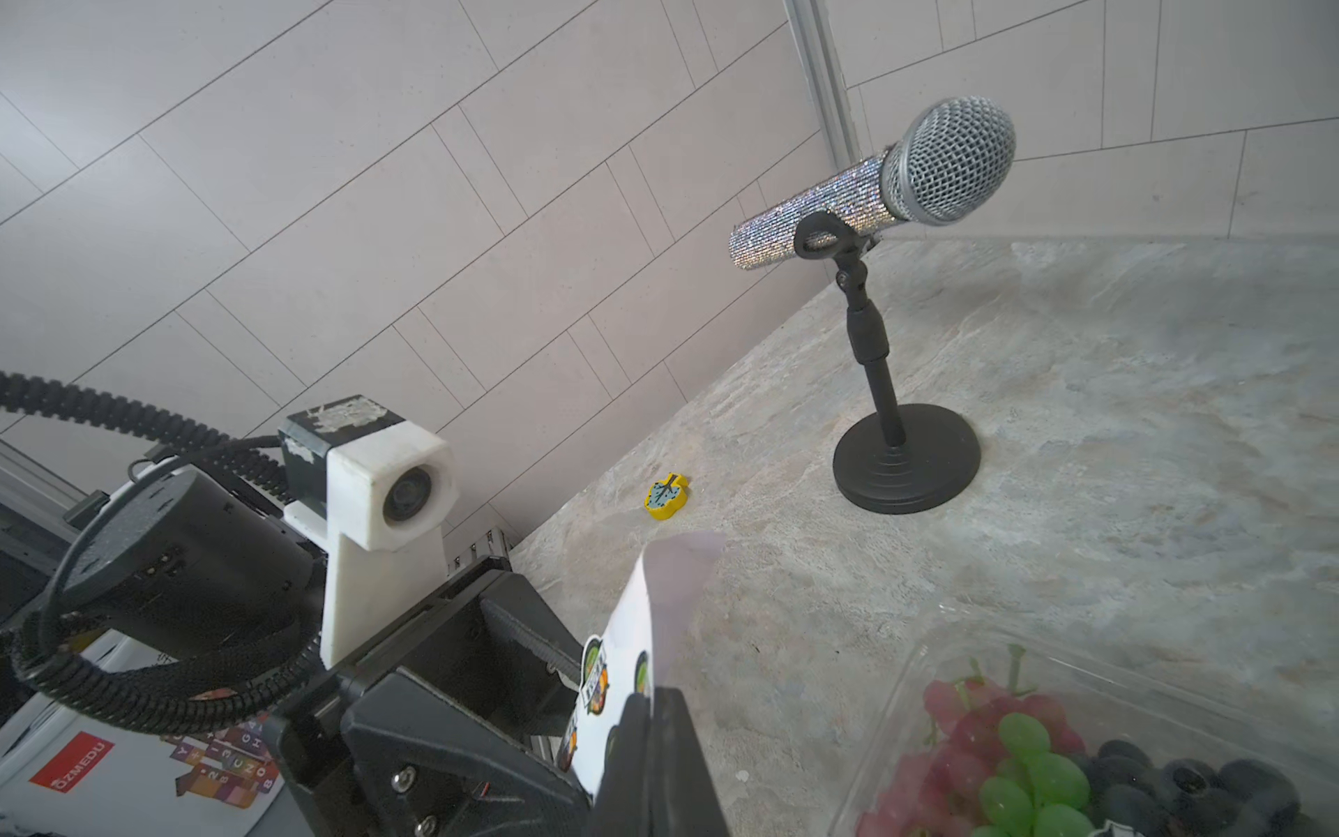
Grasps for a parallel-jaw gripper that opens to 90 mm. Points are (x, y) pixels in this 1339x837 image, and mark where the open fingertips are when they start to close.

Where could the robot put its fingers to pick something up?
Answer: [[644, 519], [695, 476]]

